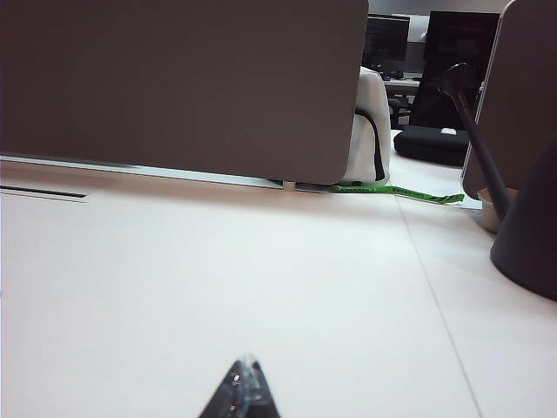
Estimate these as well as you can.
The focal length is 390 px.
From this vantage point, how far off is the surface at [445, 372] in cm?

About 34.2 cm

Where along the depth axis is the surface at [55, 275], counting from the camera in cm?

About 43.7 cm

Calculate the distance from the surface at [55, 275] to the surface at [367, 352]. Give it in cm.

About 34.1 cm

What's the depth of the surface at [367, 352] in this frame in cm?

About 35.8 cm

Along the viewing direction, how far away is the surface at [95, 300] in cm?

About 40.1 cm

